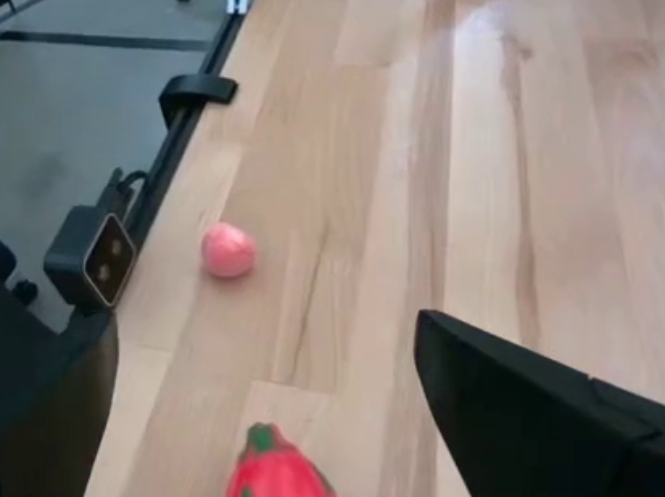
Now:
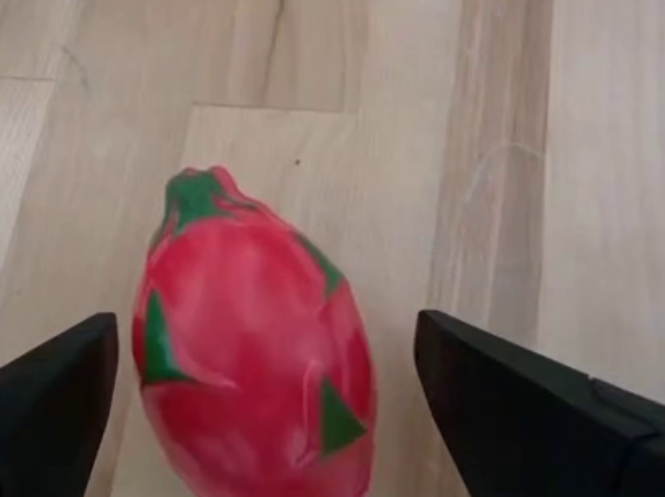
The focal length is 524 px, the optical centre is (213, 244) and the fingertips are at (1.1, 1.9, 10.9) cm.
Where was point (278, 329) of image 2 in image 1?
out of view
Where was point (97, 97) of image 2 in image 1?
[197, 366]
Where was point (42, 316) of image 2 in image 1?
out of view
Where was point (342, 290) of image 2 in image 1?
out of view
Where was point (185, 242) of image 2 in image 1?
[257, 464]
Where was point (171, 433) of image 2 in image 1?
out of view
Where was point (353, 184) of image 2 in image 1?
[339, 437]
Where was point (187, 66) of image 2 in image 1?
[250, 355]
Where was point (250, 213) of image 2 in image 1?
[289, 450]
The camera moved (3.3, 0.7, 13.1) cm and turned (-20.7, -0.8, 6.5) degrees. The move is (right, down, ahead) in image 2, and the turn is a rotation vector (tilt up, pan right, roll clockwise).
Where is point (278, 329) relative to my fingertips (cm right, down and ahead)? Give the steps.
In image 1: out of view, so can't triangulate
Depth ≈ 8.6 cm
Right of the camera = (x - centre x) × depth / focal length = (278 - 213) × 8.6 / 524 = 1.1 cm
Down from the camera = (y - centre y) × depth / focal length = (329 - 244) × 8.6 / 524 = 1.4 cm
Offset = (right, down, depth) - fingertips = (1.1, 1.4, 8.6) - (1.1, 1.9, 10.9) = (0.0, -0.5, -2.3) cm
Between the fingers? maybe
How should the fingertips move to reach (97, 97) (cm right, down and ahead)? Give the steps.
In image 1: (197, 366)
Lens distortion: small
With the camera's turn undone = (197, 366) rotated by (20.7, 0.8, -6.5) degrees = (208, 175)
Disparity in x = 208 - 97 = 111 px
Pixels from centre = 208 - 213 = -5 px
Depth = (focal length × move right - pixels from centre × move ahead) / disparity = (524 × 3.3 - (-5) × 13.1) / 111 = (1729.2 - (-65.5)) / 111 = 1794.7 / 111 = 16.2 cm
Right of the camera = (x - centre x) × depth / focal length = (97 - 213) × 16.2 / 524 = -3.6 cm
Down from the camera = (y - centre y) × depth / focal length = (97 - 244) × 16.2 / 524 = -4.5 cm
Offset = (right, down, depth) - fingertips = (-3.6, -4.5, 16.2) - (1.1, 1.9, 10.9) = (-4.7, -6.4, 5.3) cm
Between the fingers? no
